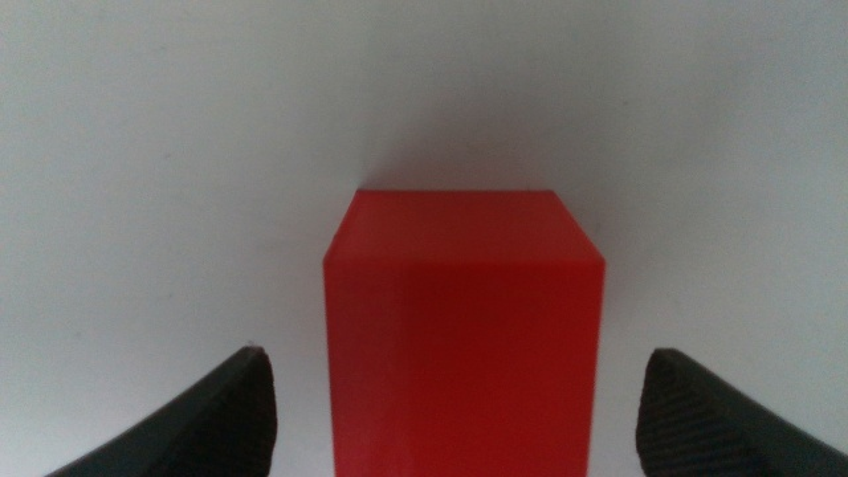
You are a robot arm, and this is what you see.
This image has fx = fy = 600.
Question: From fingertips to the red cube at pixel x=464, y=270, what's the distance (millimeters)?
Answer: 27 mm

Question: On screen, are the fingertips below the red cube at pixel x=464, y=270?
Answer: yes

